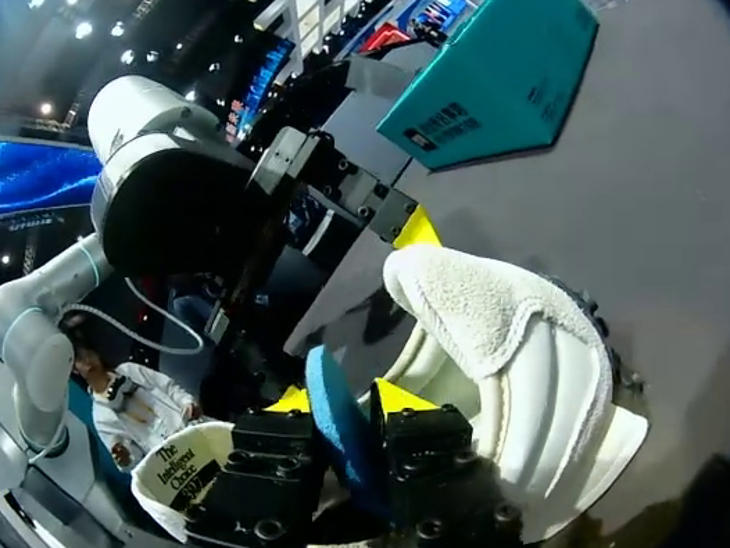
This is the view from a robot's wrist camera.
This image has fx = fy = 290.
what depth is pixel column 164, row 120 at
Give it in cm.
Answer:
14.0 cm.
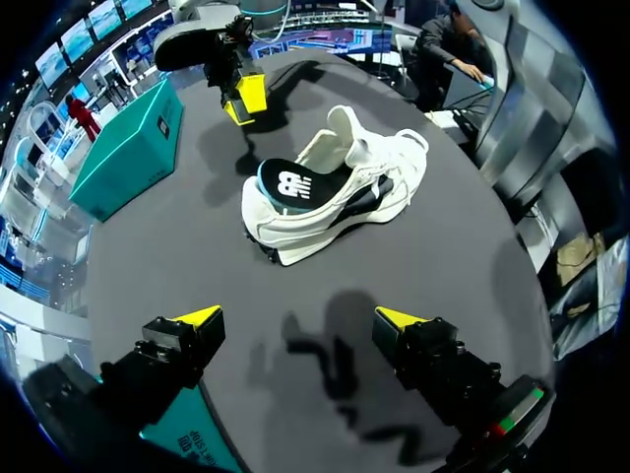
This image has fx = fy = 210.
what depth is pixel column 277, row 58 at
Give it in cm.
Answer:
62.4 cm.
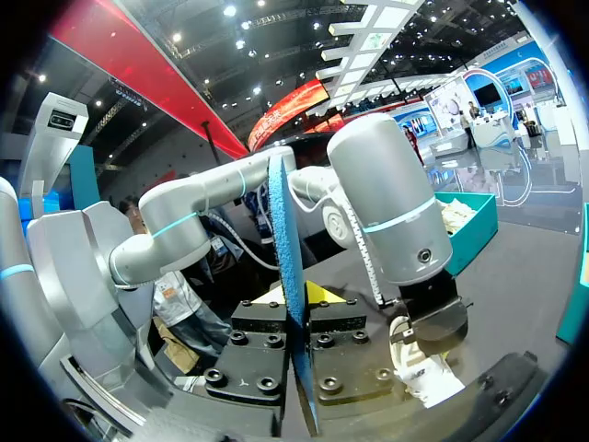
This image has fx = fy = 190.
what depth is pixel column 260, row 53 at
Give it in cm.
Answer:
415.9 cm.
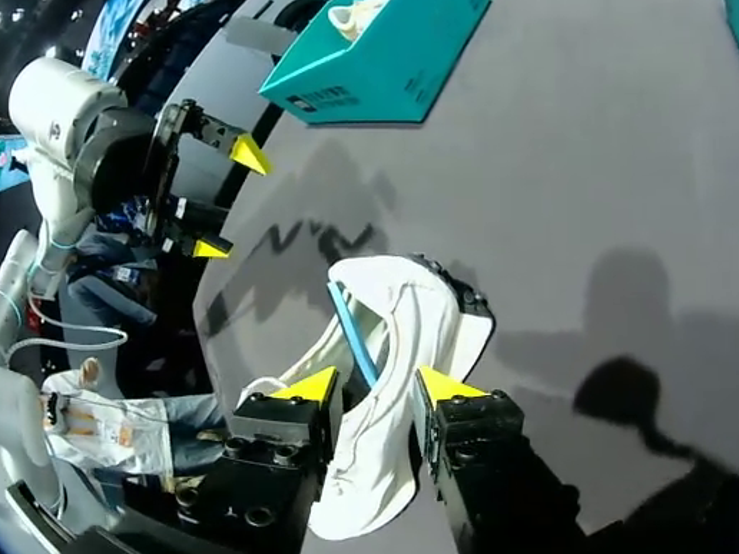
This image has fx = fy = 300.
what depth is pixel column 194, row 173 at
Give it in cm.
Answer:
208.4 cm.
